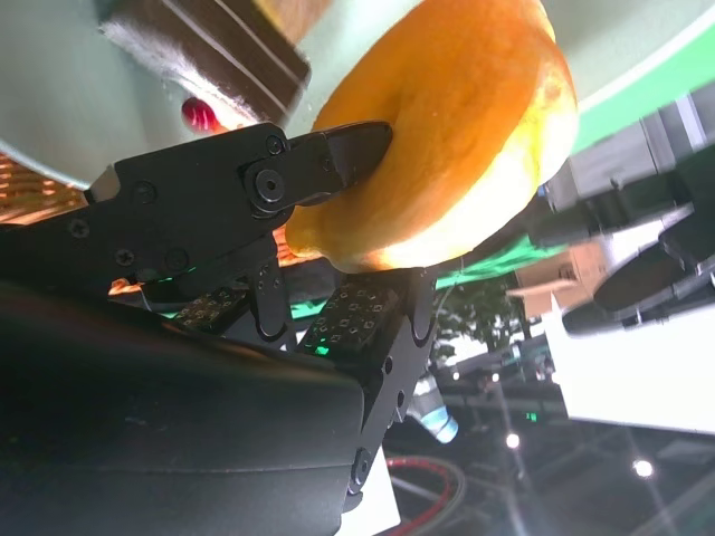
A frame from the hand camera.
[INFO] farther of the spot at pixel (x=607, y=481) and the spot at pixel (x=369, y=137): the spot at pixel (x=607, y=481)
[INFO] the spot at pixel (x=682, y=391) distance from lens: 2059 mm
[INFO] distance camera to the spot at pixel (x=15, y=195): 173 mm
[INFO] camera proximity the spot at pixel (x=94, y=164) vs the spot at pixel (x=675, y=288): the spot at pixel (x=94, y=164)
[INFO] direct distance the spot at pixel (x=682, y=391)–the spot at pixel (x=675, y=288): 2384 mm
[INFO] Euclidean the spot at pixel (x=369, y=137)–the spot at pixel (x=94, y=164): 84 mm
